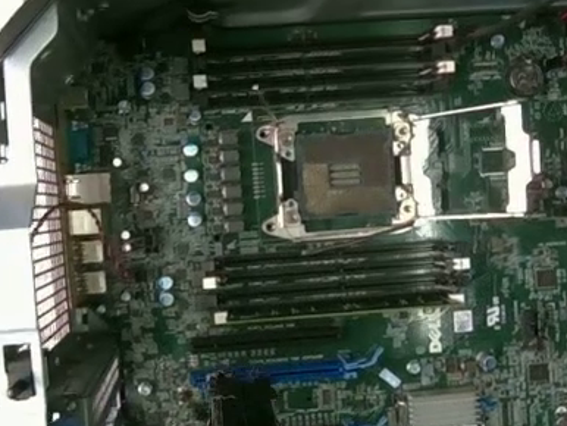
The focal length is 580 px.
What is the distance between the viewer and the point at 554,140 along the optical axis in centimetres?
37.7

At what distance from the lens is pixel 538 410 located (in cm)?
37.7

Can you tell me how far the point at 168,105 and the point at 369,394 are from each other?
0.215 metres

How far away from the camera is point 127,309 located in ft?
1.114

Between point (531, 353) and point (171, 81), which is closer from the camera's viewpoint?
point (171, 81)

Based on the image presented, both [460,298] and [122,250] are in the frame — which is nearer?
[122,250]

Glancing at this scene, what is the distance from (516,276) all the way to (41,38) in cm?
30.5

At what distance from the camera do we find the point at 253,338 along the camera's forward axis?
1.145 feet

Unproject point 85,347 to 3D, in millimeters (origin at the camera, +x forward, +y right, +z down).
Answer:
(297, -105, 72)

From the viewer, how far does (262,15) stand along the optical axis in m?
0.340

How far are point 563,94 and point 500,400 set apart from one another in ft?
0.631

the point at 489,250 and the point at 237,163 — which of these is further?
the point at 489,250

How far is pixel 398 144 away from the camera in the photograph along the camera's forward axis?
0.359 m

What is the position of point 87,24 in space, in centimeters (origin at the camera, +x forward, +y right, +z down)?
(26.7, -9.3, -9.0)

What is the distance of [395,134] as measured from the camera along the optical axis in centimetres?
35.8

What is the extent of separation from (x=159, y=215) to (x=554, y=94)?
253 mm

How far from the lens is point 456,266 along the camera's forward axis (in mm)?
364

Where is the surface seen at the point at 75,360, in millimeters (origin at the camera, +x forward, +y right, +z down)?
(274, -102, 73)

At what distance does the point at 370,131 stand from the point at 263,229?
8.8 cm

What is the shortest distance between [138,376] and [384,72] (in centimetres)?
23.6

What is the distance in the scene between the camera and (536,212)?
373 millimetres
